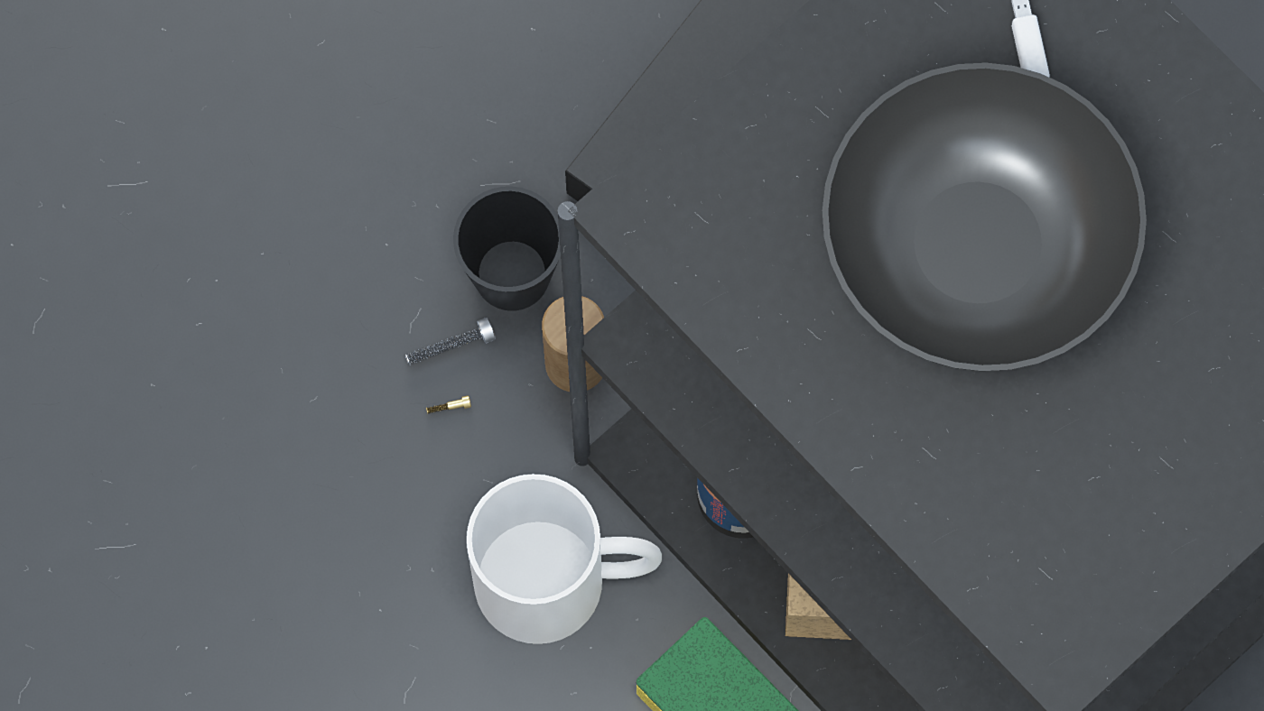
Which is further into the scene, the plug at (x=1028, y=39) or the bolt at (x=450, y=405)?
the bolt
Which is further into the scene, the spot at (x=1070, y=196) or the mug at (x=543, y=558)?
the mug at (x=543, y=558)
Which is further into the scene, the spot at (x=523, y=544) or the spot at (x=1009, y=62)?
the spot at (x=523, y=544)
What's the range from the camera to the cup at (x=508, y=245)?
2.8 m
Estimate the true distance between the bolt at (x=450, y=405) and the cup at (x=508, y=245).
0.1 m
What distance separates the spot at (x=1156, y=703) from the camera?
2.7 m
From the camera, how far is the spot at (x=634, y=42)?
2.8 m
